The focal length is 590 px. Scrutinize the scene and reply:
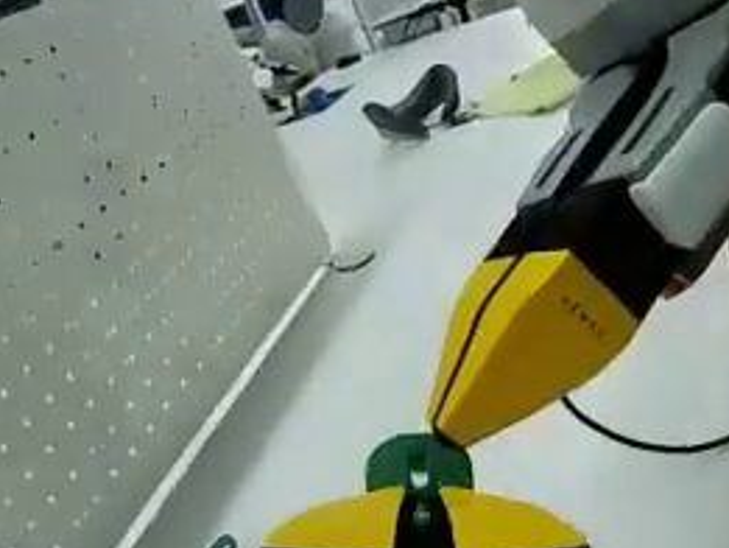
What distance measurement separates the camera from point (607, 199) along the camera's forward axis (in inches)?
4.64

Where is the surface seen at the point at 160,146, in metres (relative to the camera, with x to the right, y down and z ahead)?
(-0.177, -0.106, 0.479)

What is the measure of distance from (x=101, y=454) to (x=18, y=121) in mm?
246

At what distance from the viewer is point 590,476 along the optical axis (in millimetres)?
296

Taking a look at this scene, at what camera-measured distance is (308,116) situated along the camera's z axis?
4.942ft

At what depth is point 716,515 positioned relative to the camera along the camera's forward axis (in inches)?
9.30

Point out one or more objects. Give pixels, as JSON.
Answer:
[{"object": "black cable", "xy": [635, 437]}]

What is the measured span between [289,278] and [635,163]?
20.10 inches

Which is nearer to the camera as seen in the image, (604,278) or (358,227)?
(604,278)

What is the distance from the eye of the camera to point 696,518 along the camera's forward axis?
24.1 centimetres

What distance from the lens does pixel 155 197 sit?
47.1 cm

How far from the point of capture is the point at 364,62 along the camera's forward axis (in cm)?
195.7

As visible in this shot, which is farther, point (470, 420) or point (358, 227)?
point (358, 227)

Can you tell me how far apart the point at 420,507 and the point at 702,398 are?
263mm

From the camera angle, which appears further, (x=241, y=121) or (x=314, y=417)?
(x=241, y=121)

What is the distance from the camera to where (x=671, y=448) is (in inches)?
11.10

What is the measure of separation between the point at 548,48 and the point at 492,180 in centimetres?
59.5

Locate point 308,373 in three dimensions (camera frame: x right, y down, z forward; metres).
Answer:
(-0.049, 0.086, 0.506)
